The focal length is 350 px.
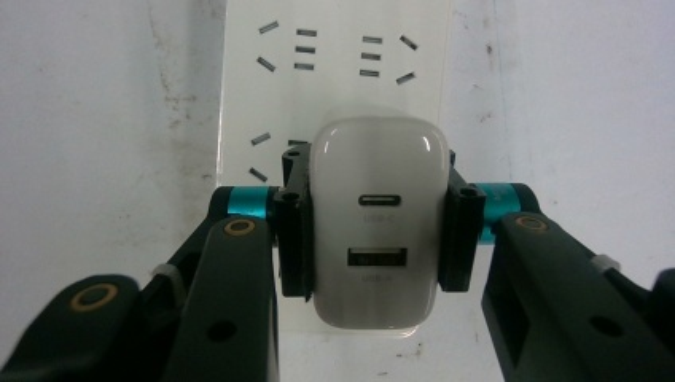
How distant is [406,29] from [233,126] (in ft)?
0.251

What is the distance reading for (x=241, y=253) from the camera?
6.8 centimetres

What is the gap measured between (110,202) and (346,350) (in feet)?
0.437

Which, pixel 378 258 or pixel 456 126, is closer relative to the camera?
pixel 378 258

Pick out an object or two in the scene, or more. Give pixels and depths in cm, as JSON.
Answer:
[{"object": "white charger", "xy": [378, 231], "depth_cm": 9.1}]

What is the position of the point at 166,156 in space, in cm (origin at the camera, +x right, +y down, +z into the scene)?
(-7.9, -1.6, 16.0)

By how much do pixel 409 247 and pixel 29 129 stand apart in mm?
175

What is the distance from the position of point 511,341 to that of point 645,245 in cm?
16.6

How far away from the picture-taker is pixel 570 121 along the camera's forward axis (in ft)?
0.561

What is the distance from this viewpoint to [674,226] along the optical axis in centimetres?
17.9

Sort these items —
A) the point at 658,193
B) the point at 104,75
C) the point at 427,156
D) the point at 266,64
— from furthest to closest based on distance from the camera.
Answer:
the point at 658,193 → the point at 104,75 → the point at 266,64 → the point at 427,156

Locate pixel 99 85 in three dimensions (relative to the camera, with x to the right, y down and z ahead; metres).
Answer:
(-0.107, -0.048, 0.155)

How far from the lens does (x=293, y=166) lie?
0.101 metres

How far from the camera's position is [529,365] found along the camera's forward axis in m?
0.060

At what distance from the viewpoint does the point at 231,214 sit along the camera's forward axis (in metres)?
0.089

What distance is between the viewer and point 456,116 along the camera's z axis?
167 mm

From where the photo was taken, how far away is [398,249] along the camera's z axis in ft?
0.301

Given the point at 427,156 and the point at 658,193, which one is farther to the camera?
the point at 658,193
